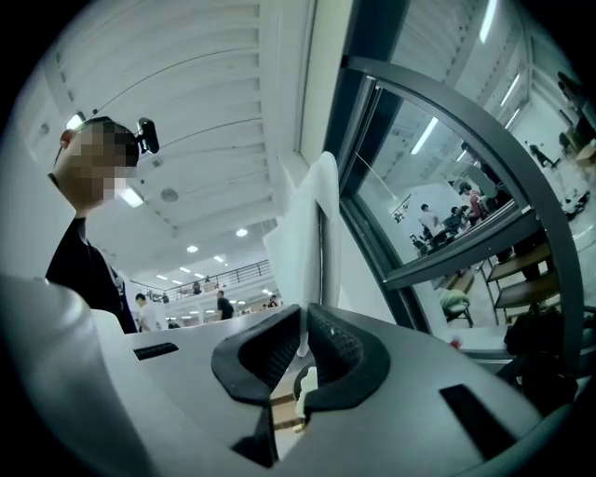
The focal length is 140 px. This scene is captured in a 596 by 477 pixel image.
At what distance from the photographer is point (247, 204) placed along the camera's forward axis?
2333 mm

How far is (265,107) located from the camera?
3.515 feet

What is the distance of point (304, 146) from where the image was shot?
4.151ft

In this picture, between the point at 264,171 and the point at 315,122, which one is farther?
the point at 264,171

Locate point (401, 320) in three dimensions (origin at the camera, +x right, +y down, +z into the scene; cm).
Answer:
(64.6, 55.4, 73.3)

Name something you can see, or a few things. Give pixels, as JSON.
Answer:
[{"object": "slipper", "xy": [304, 232]}]

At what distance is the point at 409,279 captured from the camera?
640 millimetres

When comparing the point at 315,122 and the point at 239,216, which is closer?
the point at 315,122

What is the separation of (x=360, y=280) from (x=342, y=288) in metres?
0.137

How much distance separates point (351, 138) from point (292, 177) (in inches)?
25.26

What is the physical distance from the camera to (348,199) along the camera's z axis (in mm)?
1070

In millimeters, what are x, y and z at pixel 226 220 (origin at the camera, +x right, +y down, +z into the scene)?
(-1299, -279, 2201)

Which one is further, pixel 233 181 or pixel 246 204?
pixel 246 204

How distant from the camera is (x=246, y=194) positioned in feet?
6.977

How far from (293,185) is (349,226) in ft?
1.948

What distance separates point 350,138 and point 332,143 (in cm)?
21.5

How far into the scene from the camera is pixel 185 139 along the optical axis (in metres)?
1.037

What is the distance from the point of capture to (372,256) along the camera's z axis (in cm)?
88.3
